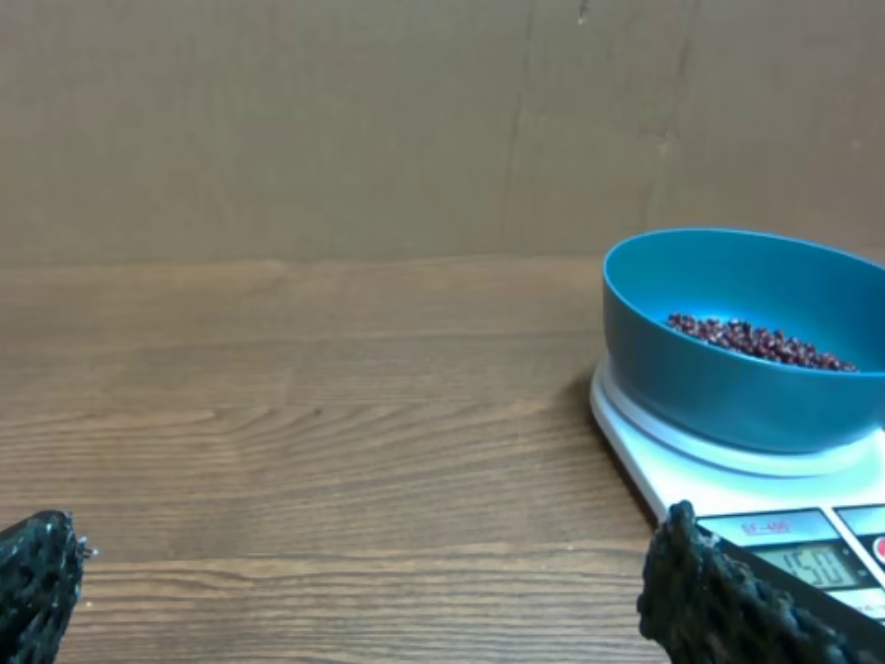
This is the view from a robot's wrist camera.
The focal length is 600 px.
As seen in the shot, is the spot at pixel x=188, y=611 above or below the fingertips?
below
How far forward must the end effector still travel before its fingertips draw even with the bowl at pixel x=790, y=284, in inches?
11.2 inches
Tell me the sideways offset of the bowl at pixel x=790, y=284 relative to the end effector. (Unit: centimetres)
26.6 centimetres to the right
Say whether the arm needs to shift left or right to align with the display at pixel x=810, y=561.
right
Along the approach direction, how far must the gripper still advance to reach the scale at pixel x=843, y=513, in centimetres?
15.0 centimetres
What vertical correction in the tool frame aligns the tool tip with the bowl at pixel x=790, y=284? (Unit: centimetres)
6.7 centimetres down
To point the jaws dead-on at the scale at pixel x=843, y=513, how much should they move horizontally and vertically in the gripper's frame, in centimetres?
23.0 centimetres to the right, 13.4 centimetres down
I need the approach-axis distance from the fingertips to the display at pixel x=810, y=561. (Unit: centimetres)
12.7 centimetres
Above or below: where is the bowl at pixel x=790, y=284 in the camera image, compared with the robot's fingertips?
above
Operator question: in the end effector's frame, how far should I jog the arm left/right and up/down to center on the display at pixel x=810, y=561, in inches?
7.9 inches to the right, 5.5 inches down
